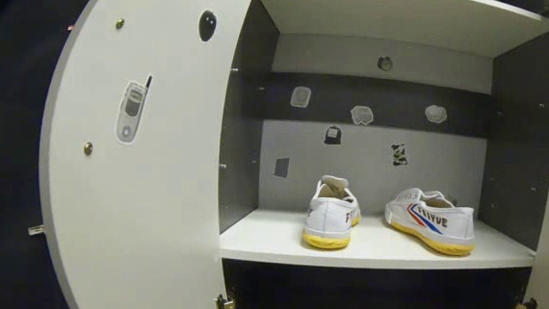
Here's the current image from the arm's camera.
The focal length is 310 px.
What depth would a depth sensor at the camera report for the surface at (535, 293), in centimetres?
26.3 centimetres.
The surface at (280, 231) is how far from the camera, in centimetres?
47.2 centimetres.
Find the depth of the surface at (494, 23). Report lengths in centimetres.
39.4 centimetres.
What depth does the camera see the surface at (210, 4) at, in centimetres?
30.2 centimetres.
